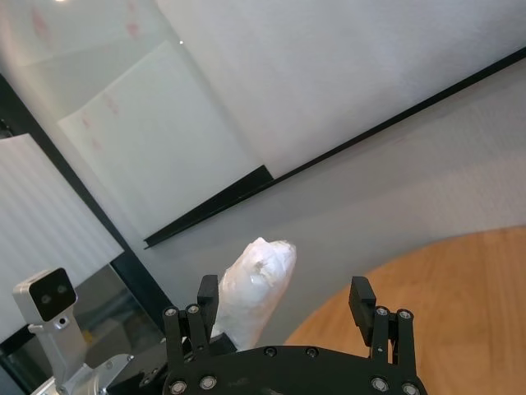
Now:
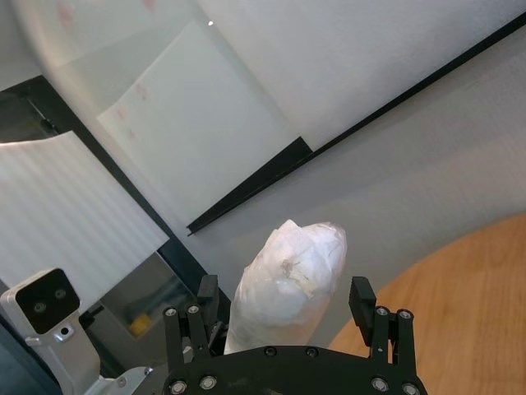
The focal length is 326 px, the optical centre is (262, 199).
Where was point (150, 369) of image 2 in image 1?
[132, 356]
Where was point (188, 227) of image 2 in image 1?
[146, 240]
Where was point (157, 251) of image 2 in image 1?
[110, 263]
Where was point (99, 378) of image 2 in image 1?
[84, 365]
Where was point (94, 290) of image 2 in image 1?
hidden
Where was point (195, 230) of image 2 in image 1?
[152, 243]
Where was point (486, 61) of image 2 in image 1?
[411, 123]
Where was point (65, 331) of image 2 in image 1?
[62, 321]
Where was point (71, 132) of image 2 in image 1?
[28, 135]
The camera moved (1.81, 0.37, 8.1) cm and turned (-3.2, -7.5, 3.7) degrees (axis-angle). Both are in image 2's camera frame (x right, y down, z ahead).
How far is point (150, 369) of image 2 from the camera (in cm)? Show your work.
Match in image 1: (132, 356)
Lens distortion: small
Corrected for the turn = (132, 356) rotated by (3.2, 7.5, -3.7) degrees = (191, 335)
Disparity in x = 191 − 150 = 41 px
Pixels from centre = 191 − 262 = -71 px
Depth = (focal length × move right − pixels from centre × move ahead) ÷ disparity = (326 × 1.81 − (-71) × 8.1) ÷ 41 = (590.06 − (-575.1)) ÷ 41 = 1165.16 ÷ 41 = 28.4 cm
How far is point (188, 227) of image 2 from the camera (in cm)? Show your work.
Match in image 1: (146, 240)
Lens distortion: small
Corrected for the turn = (146, 240) rotated by (3.2, 7.5, -3.7) degrees = (195, 226)
Disparity in x = 195 − 188 = 7 px, too small to triangulate
Depth by eye ≈ 190.5 cm
